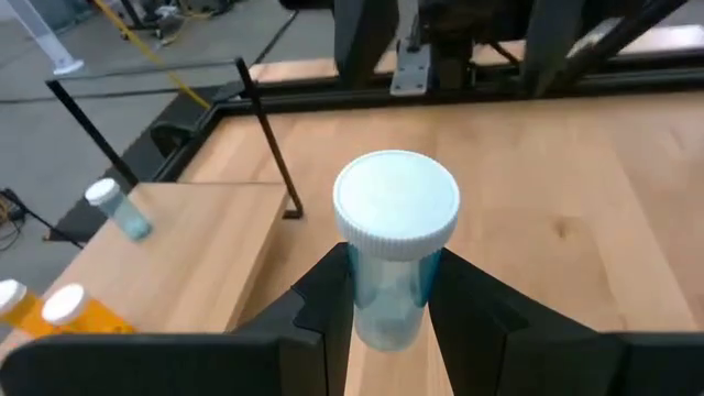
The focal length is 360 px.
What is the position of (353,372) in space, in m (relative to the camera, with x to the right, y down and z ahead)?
(-0.001, 0.129, 0.269)

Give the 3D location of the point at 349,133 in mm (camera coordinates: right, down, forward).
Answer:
(-8, -93, 486)

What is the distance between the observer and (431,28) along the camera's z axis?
1.458ft

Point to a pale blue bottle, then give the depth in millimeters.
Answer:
(395, 244), 62 millimeters

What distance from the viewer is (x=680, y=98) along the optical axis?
1.357 ft

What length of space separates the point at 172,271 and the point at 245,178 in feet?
0.566

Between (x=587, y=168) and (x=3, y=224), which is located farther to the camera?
(x=3, y=224)

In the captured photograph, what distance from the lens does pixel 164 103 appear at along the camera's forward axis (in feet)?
8.475

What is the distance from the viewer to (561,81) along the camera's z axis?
440 mm

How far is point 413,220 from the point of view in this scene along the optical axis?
0.208 feet

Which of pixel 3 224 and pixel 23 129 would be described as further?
pixel 23 129

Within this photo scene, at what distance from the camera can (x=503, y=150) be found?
409mm

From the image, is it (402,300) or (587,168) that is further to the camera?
(587,168)

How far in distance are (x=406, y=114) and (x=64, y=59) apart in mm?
4351

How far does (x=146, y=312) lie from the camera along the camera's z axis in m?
0.286

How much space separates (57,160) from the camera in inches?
90.67

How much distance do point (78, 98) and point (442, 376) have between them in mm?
3730

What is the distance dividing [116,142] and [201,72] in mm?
929
